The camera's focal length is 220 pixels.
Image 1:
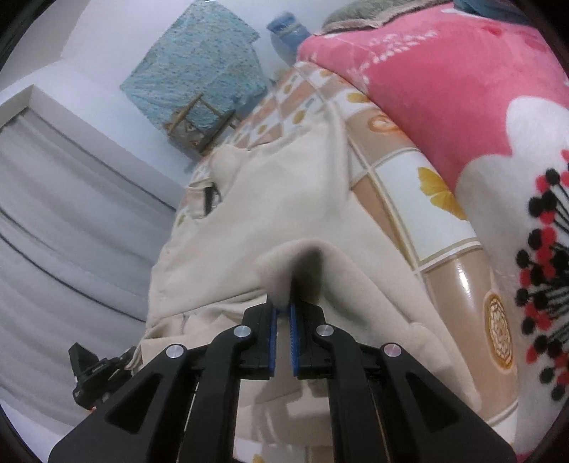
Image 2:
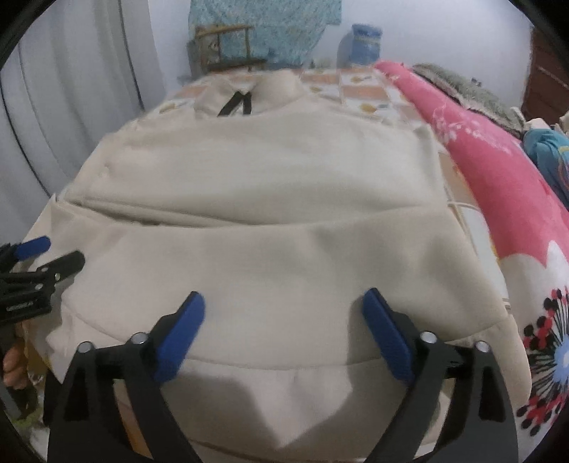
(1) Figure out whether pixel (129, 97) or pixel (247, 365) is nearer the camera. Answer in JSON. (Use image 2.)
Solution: {"estimate": "pixel (247, 365)"}
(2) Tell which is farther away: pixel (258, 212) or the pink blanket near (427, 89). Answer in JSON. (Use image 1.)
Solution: {"estimate": "pixel (258, 212)"}
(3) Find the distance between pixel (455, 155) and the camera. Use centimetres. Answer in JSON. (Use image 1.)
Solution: {"estimate_cm": 11}
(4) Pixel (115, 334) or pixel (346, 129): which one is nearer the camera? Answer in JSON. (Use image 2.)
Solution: {"estimate": "pixel (115, 334)"}
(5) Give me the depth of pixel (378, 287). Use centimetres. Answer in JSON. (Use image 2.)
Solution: {"estimate_cm": 11}
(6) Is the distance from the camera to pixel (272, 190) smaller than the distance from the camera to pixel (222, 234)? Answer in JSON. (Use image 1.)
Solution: {"estimate": true}
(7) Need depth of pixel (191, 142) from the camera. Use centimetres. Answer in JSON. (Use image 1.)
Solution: {"estimate_cm": 180}
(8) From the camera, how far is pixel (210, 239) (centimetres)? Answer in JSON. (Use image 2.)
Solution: {"estimate_cm": 14}
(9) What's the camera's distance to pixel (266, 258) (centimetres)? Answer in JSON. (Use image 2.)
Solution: {"estimate_cm": 13}
